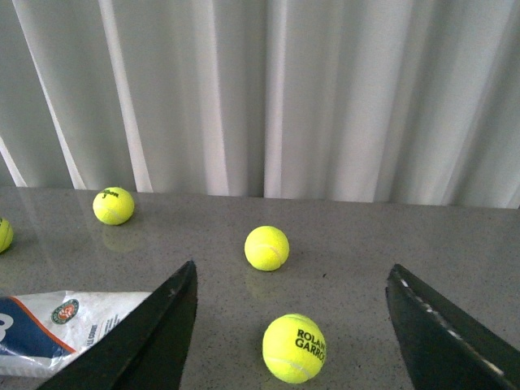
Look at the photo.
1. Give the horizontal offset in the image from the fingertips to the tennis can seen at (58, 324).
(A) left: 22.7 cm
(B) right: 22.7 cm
(A)
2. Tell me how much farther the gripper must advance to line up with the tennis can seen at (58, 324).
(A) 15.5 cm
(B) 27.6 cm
(A)
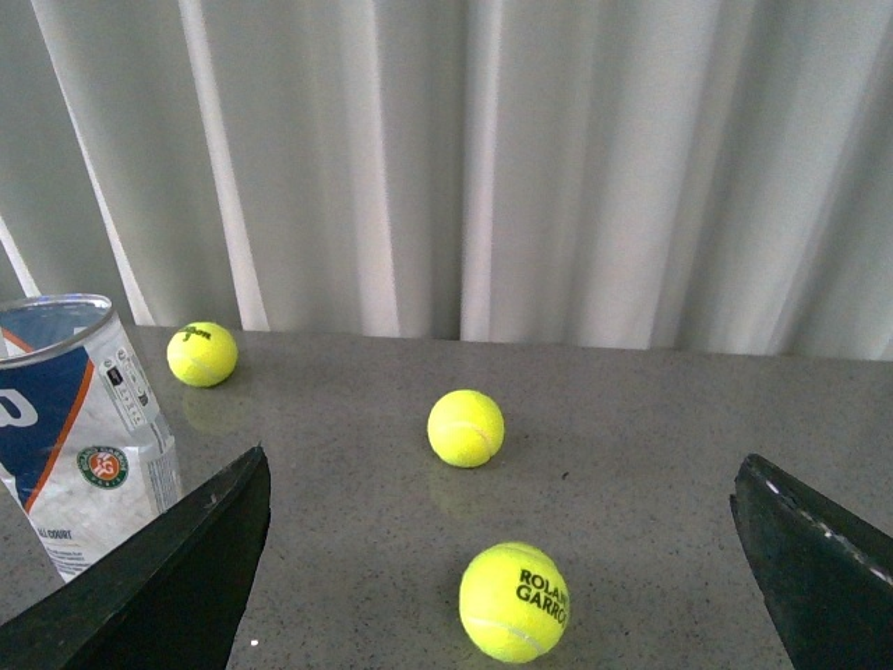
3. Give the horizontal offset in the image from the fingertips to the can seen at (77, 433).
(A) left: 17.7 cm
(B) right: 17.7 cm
(A)
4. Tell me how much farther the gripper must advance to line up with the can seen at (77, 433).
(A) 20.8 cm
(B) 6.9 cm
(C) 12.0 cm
(C)
